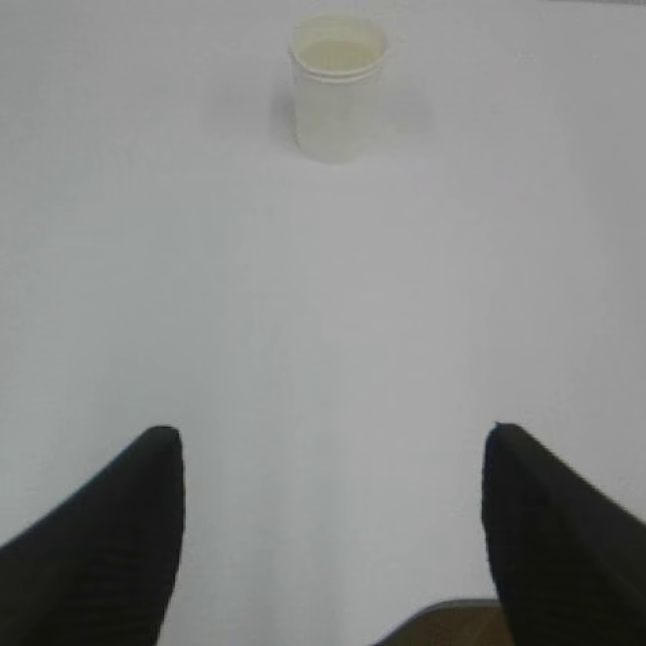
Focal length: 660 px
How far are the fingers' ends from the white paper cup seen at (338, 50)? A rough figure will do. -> 16 inches away.
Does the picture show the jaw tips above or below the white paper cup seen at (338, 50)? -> The jaw tips appear below the white paper cup seen at (338, 50) in the picture.
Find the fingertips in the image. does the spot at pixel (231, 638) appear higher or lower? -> In the image, the spot at pixel (231, 638) appears lower than the fingertips.
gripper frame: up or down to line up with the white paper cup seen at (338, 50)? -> It's up.
